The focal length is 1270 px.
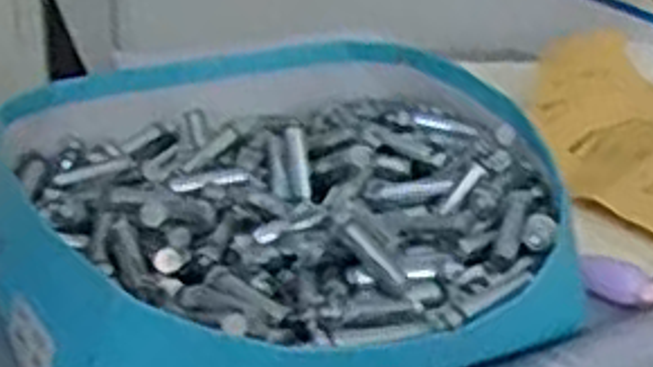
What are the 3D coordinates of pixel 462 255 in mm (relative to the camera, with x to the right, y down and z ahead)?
(66, 35, 616)

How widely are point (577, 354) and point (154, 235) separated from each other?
0.740 ft

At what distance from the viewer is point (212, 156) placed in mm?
684

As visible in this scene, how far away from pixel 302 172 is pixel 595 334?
0.177 metres

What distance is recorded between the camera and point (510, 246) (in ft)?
2.018

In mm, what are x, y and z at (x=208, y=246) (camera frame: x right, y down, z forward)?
(-57, 30, 618)

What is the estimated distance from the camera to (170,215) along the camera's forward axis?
0.609m

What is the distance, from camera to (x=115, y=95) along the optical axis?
738 millimetres

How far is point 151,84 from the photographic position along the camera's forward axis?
75.7 cm

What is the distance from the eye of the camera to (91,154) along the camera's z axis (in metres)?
0.716

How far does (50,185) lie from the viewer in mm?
682

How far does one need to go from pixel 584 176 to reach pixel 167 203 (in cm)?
33.2

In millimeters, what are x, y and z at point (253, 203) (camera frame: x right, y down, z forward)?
(-37, 10, 643)

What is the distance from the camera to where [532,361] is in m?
0.643

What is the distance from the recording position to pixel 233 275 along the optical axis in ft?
1.959

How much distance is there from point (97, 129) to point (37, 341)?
17.5 centimetres

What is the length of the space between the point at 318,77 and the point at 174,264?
19.6 cm

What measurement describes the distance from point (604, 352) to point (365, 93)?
21.5 centimetres
